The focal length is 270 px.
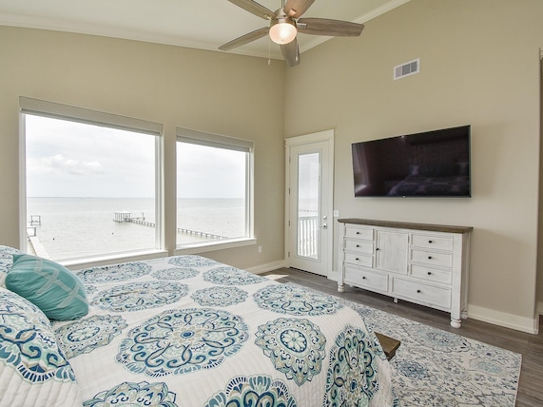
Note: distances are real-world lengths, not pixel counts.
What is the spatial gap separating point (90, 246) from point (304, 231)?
10.5 ft

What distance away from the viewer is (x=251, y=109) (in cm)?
454

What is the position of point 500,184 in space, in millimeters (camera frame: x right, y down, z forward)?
(2392, -204, 2921)

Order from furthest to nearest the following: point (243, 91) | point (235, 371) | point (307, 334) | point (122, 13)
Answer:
1. point (243, 91)
2. point (122, 13)
3. point (307, 334)
4. point (235, 371)

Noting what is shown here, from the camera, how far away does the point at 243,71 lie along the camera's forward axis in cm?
440

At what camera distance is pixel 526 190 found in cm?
278

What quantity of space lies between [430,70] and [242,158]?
287 centimetres

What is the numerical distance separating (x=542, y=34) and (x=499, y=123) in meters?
0.83

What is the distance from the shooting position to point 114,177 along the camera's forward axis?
3327mm

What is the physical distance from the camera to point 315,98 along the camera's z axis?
4.58m

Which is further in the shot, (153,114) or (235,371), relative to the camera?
(153,114)

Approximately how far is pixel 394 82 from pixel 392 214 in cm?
176

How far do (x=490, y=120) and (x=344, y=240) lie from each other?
2079 mm

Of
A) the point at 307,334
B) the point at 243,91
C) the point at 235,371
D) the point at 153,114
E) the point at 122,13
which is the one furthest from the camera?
the point at 243,91

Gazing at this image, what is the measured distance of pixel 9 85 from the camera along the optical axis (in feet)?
8.44

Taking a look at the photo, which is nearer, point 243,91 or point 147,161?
point 147,161

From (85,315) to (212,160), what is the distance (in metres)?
3.18

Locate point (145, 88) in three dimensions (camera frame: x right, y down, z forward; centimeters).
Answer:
(-160, -145, 341)

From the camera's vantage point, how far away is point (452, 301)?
288cm

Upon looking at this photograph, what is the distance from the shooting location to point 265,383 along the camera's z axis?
0.96 metres

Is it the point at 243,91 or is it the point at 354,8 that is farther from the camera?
the point at 243,91

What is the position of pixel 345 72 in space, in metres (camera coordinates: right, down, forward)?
(1.12, -1.98, 4.18)

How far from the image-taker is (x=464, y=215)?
3142 millimetres
